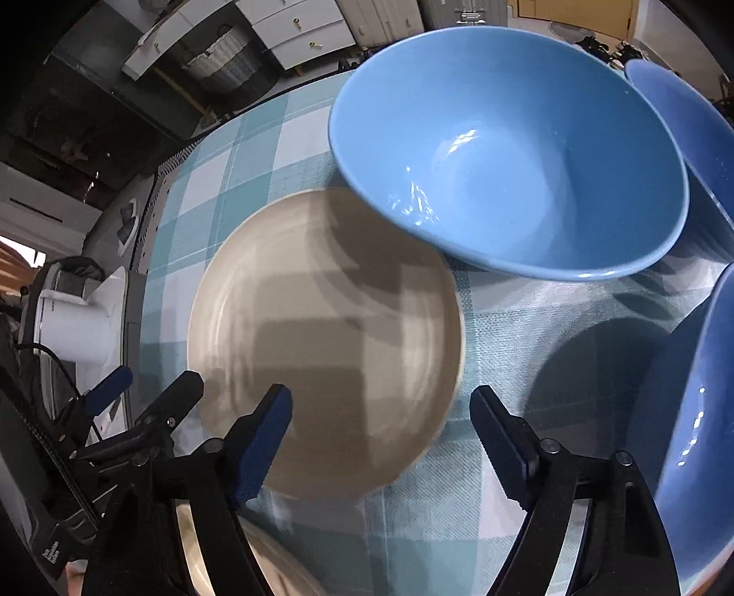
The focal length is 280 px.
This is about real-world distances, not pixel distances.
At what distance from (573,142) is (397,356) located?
0.590 feet

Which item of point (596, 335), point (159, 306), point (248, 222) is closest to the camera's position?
point (596, 335)

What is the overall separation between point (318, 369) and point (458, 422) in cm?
9.5

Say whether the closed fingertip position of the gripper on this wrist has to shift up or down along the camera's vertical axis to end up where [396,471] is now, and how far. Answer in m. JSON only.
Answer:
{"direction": "down", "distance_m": 0.047}

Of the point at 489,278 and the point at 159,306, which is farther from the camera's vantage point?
the point at 159,306

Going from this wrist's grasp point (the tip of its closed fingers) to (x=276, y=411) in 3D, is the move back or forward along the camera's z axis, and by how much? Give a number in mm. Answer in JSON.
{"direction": "back", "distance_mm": 36}

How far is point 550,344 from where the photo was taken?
145 mm

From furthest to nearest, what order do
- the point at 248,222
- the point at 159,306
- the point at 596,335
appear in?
1. the point at 159,306
2. the point at 248,222
3. the point at 596,335

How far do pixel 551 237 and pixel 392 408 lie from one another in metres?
0.14

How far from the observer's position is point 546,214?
14.4cm

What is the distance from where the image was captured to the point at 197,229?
0.25 metres

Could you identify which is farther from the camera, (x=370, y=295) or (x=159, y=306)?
(x=159, y=306)

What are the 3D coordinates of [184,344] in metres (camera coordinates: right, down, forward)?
(-0.188, 0.026, 0.224)

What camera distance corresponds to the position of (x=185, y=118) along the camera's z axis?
1.02 meters

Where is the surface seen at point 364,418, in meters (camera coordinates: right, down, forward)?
(-0.010, 0.063, 0.168)

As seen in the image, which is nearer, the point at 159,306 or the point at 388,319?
the point at 388,319

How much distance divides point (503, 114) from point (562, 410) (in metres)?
0.20

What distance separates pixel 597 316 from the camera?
138 mm

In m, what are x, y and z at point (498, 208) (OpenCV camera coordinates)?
(0.074, -0.067, 0.154)

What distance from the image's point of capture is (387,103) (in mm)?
124

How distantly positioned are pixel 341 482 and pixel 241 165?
307 millimetres

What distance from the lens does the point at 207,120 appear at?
3.577 feet

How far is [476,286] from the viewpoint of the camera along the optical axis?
0.534 feet

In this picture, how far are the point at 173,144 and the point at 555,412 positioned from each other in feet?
6.23

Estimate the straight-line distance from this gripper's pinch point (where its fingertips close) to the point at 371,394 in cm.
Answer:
4.1

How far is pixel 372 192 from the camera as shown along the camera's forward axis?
9.9 centimetres

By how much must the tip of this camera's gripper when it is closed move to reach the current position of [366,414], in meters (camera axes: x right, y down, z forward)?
(-0.009, 0.024, 0.038)
